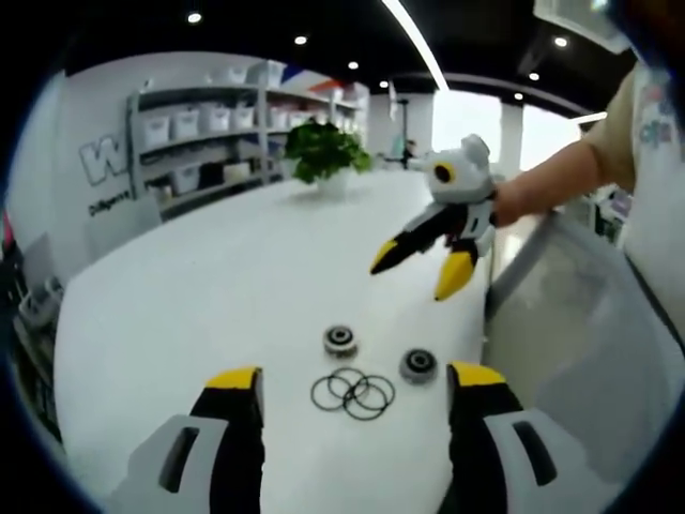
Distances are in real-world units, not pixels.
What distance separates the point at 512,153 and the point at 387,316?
5485 mm

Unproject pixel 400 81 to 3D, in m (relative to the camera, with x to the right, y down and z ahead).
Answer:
(1.232, -4.394, 4.121)

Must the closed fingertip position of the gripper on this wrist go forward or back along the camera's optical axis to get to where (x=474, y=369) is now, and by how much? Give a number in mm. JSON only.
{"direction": "back", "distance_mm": 27}

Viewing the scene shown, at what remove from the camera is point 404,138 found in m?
1.95

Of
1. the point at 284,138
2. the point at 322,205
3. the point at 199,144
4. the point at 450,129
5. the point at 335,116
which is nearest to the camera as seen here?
the point at 322,205

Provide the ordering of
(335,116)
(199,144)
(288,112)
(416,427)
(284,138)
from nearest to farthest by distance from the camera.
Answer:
(416,427)
(199,144)
(288,112)
(284,138)
(335,116)

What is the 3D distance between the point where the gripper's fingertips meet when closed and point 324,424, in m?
0.12

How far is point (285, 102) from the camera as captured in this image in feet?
8.42

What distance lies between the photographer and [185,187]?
5.714 feet

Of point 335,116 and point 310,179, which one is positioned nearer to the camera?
point 310,179

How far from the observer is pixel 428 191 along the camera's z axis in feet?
3.54

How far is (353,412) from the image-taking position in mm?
193

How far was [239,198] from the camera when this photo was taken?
3.464 feet

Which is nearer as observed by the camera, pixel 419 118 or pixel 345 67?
pixel 345 67

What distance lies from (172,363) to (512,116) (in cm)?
597.4

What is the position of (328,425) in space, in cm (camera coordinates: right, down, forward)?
(-2.1, 15.7, 17.9)

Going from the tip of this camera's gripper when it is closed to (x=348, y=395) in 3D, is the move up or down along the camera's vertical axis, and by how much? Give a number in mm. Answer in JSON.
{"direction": "down", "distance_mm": 80}

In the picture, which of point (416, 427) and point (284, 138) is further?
point (284, 138)

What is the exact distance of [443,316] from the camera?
31.1 cm

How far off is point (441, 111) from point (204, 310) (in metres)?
5.64

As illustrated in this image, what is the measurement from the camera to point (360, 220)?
675 millimetres

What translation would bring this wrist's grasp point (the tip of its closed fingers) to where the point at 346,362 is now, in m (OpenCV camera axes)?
(-0.008, 0.057, 0.133)

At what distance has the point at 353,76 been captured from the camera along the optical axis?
3.70 meters

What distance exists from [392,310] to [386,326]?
0.03 meters

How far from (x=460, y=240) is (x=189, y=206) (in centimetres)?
282.2

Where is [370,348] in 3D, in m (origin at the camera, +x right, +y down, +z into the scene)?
(0.026, 0.105, 0.267)

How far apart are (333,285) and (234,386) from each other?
0.31 metres
